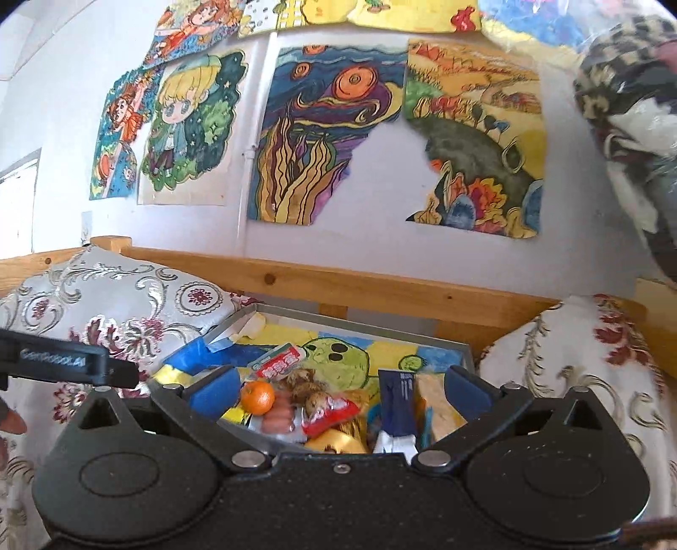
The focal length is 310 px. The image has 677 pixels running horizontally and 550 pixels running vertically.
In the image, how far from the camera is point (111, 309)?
35.3 centimetres

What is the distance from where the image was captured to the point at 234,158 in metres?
0.544

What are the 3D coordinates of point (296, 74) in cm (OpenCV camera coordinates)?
(-8.6, -41.1, 49.4)

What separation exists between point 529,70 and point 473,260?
0.399 meters

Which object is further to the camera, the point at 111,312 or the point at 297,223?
the point at 297,223

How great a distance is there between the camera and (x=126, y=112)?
1.911ft

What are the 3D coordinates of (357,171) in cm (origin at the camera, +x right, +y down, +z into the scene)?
(2.6, -20.3, 51.1)

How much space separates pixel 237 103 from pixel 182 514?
0.662 m

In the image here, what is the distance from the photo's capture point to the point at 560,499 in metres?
0.036

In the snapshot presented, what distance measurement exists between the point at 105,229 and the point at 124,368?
0.716 m

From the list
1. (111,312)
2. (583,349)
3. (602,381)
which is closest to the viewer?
(602,381)

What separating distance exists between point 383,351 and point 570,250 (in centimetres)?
38.3

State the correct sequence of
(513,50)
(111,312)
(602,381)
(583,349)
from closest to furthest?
(602,381) < (583,349) < (111,312) < (513,50)

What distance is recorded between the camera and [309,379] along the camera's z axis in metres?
0.335

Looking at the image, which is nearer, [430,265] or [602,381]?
[602,381]

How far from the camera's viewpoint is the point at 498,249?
1.599ft

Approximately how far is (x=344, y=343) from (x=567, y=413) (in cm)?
41.3

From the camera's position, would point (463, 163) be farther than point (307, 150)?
No

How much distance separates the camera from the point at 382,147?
495 millimetres

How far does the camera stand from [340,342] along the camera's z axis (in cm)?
47.2

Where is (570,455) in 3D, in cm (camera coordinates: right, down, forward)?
(4.8, 3.5, 4.7)

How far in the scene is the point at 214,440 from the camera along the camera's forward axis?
61 millimetres

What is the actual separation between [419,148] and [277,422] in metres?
0.460
